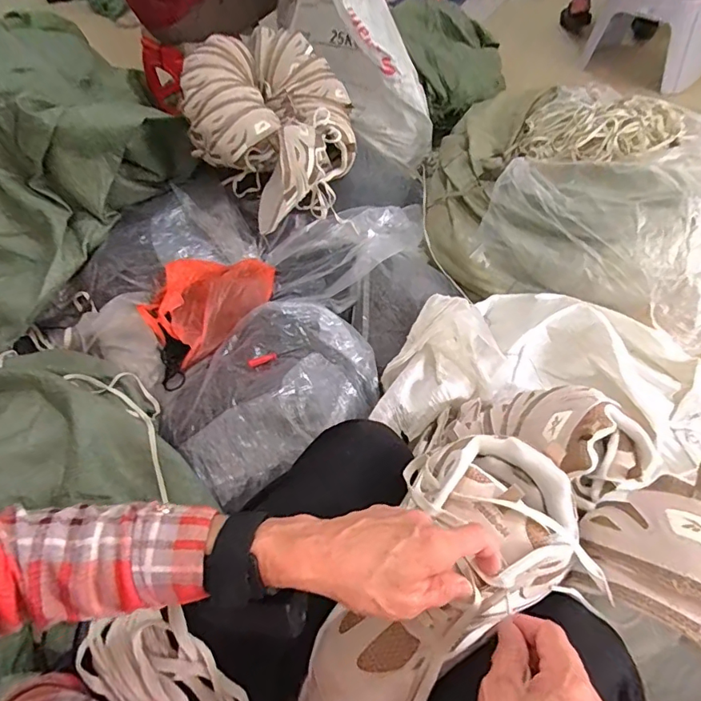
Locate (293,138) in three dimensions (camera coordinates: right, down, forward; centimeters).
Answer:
(-10.9, -40.6, 92.2)

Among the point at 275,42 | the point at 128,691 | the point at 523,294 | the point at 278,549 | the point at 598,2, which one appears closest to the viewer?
the point at 278,549

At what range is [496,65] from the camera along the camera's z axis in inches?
59.10

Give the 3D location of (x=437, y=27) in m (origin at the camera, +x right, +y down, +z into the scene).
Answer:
(0.272, -1.012, 1.514)

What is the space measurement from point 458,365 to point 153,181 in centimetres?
82.4

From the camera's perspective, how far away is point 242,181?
1088mm

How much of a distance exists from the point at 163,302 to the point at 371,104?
823mm

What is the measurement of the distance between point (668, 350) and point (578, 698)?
0.733m

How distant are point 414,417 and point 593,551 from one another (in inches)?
16.95

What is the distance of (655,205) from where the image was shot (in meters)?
0.898

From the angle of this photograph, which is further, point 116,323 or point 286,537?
point 116,323

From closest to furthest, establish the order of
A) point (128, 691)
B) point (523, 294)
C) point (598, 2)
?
point (128, 691) → point (523, 294) → point (598, 2)

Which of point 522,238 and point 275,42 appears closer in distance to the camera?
point 522,238

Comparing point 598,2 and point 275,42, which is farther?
point 598,2

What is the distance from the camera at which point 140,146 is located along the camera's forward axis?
104.1 centimetres

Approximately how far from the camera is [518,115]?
1.197m

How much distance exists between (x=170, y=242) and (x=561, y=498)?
91.7cm

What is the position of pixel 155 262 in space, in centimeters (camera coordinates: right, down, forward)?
(-40.4, -18.2, 100.1)

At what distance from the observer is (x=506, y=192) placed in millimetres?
1030

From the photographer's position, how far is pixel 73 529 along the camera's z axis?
11.71 inches

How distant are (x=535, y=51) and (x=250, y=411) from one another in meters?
1.885

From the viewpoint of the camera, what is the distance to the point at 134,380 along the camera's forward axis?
857mm

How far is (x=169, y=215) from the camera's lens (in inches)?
42.11
